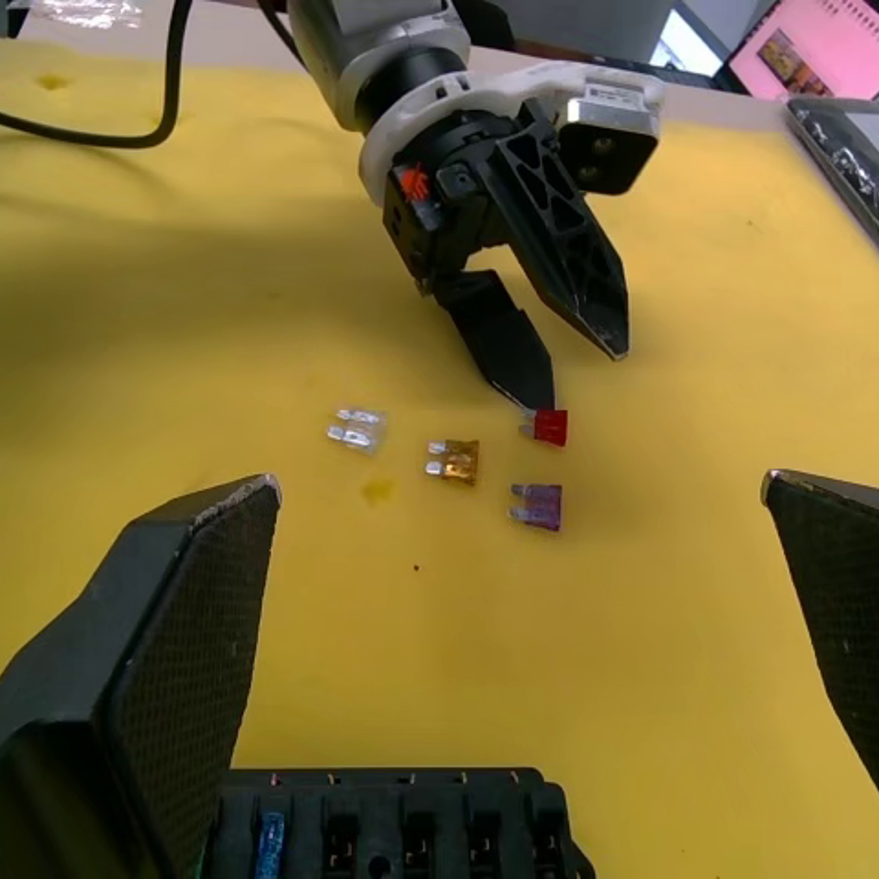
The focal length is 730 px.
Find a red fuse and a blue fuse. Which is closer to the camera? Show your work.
Red fuse: at (546, 425), depth: about 27.6 cm
Blue fuse: at (270, 850), depth: about 14.7 cm
Comparison: 14.7 < 27.6
Closer: blue fuse
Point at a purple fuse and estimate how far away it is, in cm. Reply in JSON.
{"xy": [539, 511], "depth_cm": 25.1}
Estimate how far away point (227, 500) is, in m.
0.09
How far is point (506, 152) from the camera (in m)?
0.23
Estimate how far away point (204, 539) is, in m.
0.08
